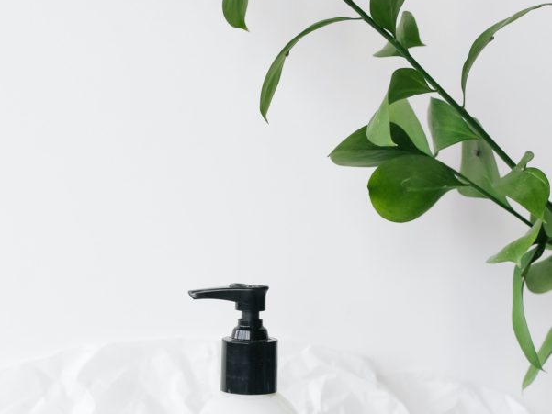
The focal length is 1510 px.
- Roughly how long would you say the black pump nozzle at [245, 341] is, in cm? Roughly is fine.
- close to 7 cm
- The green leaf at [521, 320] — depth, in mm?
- The green leaf at [521, 320] sits about 840 mm away.
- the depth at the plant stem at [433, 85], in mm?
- Depth: 945 mm.
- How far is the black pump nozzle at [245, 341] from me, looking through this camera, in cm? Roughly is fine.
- The camera is 88 cm from the black pump nozzle at [245, 341].
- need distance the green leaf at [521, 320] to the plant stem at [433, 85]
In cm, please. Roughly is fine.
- 19 cm
